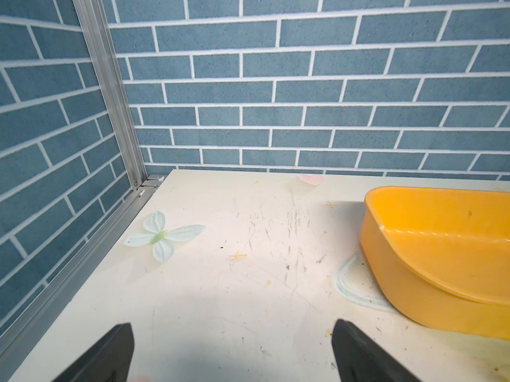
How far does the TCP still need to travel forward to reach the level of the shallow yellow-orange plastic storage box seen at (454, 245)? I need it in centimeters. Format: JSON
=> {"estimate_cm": 17.2}
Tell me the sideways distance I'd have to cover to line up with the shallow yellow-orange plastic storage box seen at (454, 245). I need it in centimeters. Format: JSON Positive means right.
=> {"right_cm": 30.2}
